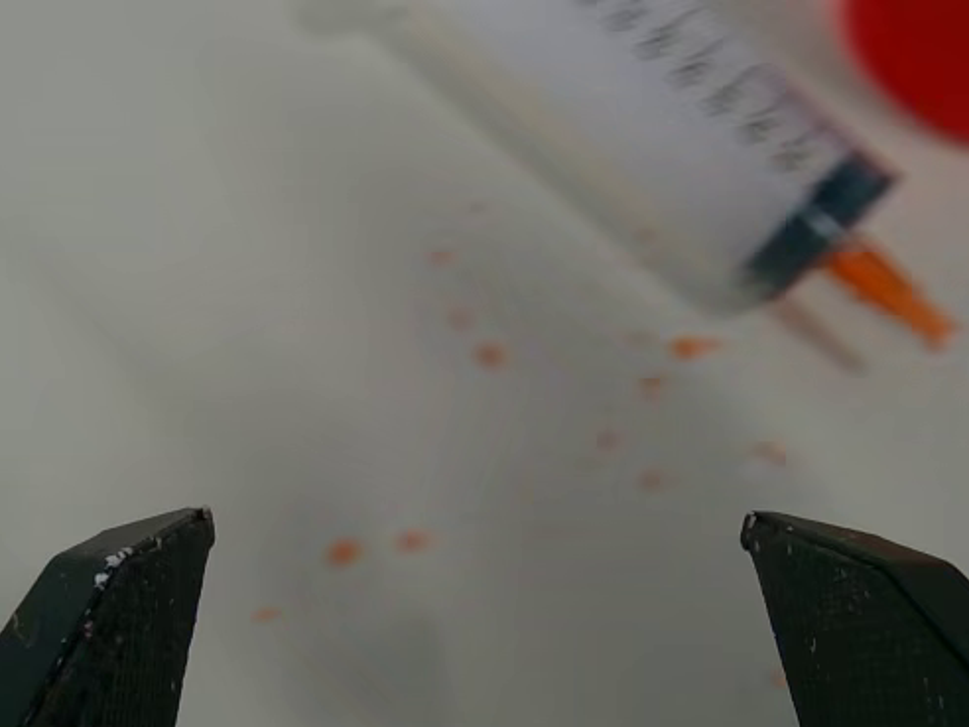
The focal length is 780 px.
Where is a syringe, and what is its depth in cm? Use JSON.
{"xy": [650, 109], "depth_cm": 18.2}
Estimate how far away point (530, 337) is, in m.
0.162
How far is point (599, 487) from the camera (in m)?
0.150
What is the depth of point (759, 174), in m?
0.175
